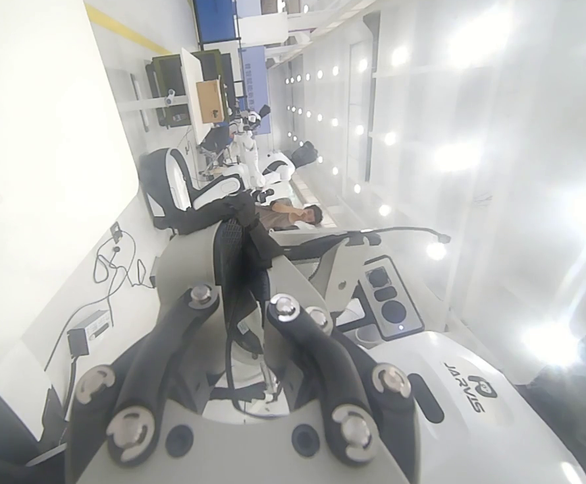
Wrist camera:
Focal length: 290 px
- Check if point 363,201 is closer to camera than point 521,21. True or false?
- false
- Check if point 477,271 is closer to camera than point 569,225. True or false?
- false
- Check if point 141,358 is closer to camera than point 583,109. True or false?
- true
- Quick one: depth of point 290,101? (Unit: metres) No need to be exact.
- 6.8 m
